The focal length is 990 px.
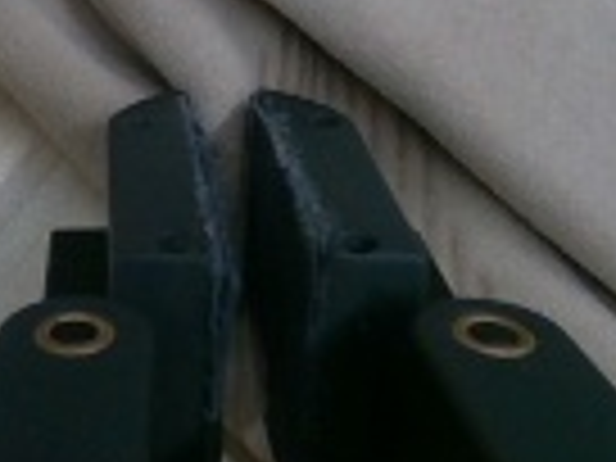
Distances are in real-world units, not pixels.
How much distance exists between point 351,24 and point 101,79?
1.02 inches

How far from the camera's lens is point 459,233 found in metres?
0.107

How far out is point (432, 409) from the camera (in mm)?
71

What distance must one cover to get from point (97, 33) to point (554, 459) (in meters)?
0.063

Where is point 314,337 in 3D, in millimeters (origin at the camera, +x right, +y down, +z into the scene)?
(0, 8, 79)

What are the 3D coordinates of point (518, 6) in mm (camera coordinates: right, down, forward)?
(22, -24, 109)

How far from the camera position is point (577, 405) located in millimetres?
68

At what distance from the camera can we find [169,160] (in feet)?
0.286

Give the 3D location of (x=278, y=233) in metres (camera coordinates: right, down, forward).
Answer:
(-0.003, 0.000, 0.087)

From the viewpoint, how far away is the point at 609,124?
110 mm

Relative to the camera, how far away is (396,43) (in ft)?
0.331

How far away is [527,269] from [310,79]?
30mm

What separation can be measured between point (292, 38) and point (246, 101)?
1.1cm

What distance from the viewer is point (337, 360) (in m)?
0.080

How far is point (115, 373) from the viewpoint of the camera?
0.218 feet

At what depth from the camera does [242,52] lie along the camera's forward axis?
4.04 inches

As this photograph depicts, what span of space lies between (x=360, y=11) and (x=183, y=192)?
0.030 meters
